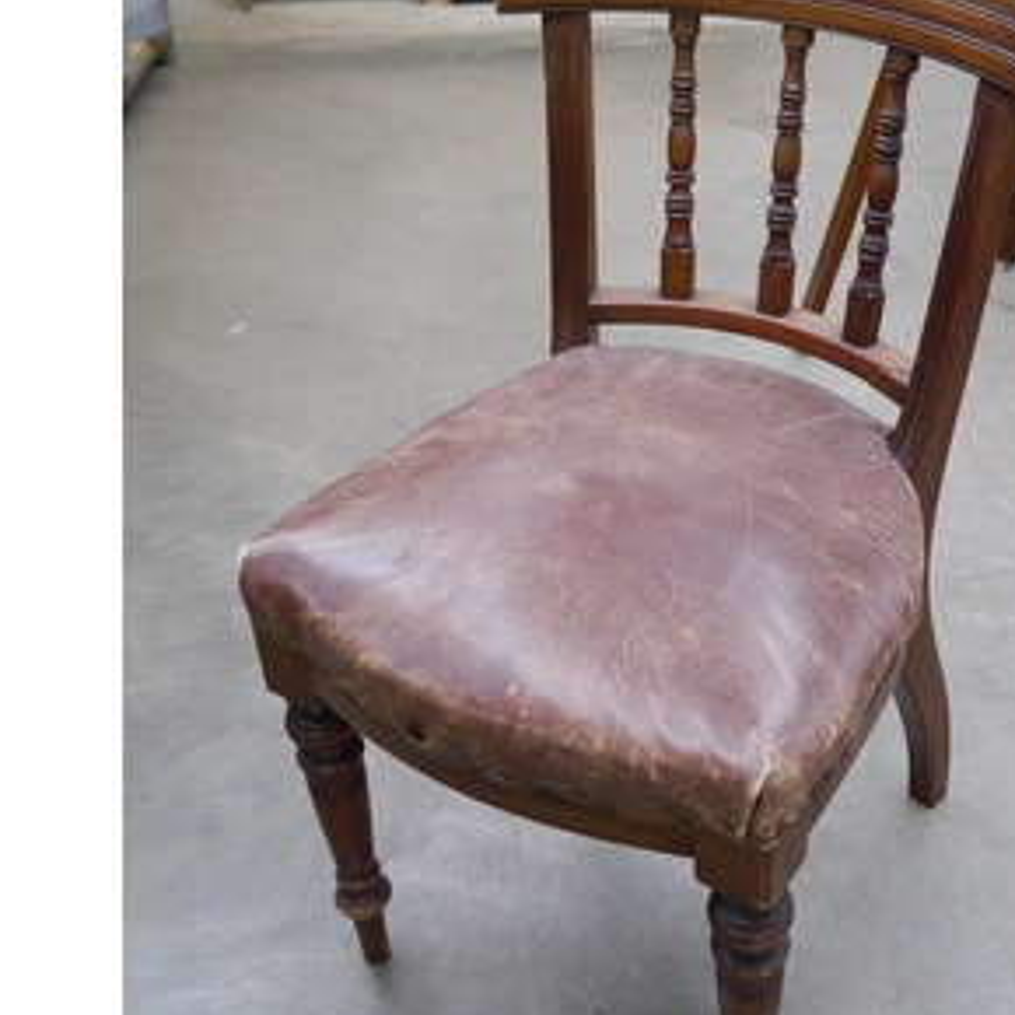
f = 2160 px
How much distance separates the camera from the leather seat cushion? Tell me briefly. That's 1.44 metres.
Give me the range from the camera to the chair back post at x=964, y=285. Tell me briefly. Roughly 1.59 metres from the viewpoint.
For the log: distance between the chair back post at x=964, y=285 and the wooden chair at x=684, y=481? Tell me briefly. That's roughly 0.26 metres.
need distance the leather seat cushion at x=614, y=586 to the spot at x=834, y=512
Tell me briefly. My estimate is 0.19 metres.
